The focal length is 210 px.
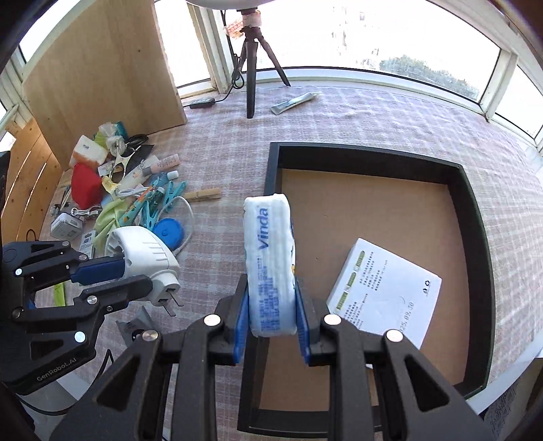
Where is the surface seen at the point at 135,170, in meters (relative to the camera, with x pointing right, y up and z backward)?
(-0.255, 0.103, -0.319)

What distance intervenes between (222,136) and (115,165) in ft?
0.758

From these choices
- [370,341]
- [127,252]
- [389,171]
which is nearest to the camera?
[370,341]

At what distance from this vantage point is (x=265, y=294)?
0.100 metres

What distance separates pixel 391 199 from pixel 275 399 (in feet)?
0.999

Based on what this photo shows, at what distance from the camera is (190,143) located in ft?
1.194

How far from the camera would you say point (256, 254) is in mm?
103

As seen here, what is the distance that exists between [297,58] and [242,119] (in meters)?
0.248

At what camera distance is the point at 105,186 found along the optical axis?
0.917 feet

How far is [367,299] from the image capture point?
185 millimetres

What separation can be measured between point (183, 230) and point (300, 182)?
0.182 m

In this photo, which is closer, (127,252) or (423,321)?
(127,252)

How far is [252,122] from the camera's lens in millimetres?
365

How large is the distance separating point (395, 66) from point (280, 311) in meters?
0.644

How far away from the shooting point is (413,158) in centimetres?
24.3

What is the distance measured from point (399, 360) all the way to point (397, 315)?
0.154 metres

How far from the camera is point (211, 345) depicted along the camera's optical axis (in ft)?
0.225

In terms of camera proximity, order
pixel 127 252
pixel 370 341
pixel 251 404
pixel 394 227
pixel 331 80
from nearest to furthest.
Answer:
pixel 370 341, pixel 127 252, pixel 251 404, pixel 394 227, pixel 331 80

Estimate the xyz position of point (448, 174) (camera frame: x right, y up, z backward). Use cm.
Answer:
(29.3, 8.6, -24.7)

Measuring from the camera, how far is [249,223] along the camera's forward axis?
0.105 meters

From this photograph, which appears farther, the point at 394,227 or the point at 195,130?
the point at 195,130

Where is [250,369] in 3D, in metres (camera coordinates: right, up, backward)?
(-0.020, -0.133, -0.161)
